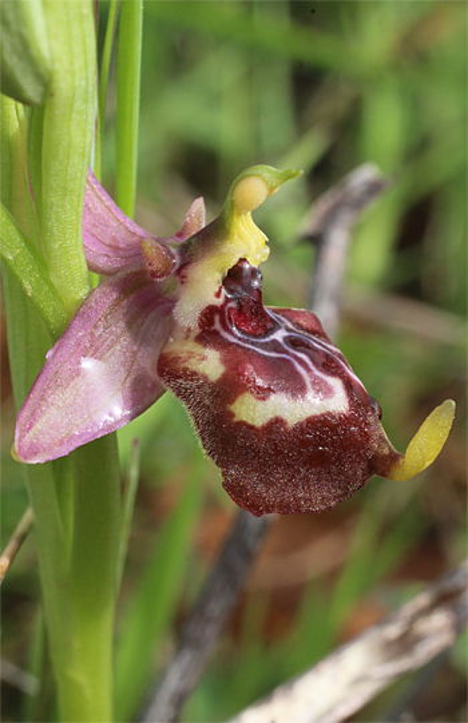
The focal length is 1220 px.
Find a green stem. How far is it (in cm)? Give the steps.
Pixel: (94, 573)
Edges: (94, 720), (96, 440)
Apparent size = sqrt((96 - 94)**2 + (720 - 440)**2) = 280 px
True size ~ 1.8 cm
Distance = focal length * true size / apparent size = 1220 * 1.8 / 280 = 7.8 cm
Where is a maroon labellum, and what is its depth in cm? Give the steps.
Pixel: (276, 404)
Edges: (206, 310), (345, 497)
Apparent size = sqrt((345 - 206)**2 + (497 - 310)**2) = 233 px
True size ~ 1.3 cm
Distance = focal length * true size / apparent size = 1220 * 1.3 / 233 = 6.8 cm
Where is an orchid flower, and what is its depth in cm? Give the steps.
Pixel: (213, 362)
Edges: (84, 250), (413, 475)
Apparent size = sqrt((413 - 84)**2 + (475 - 250)**2) = 399 px
True size ~ 2.3 cm
Distance = focal length * true size / apparent size = 1220 * 2.3 / 399 = 7.0 cm
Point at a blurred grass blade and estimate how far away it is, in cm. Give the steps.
Pixel: (129, 505)
Edges: (118, 588), (137, 440)
Apparent size = sqrt((137 - 118)**2 + (588 - 440)**2) = 149 px
True size ~ 1.0 cm
Distance = focal length * true size / apparent size = 1220 * 1.0 / 149 = 8.2 cm
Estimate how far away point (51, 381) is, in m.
0.067
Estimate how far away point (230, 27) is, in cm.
11.8
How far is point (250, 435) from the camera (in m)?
0.068
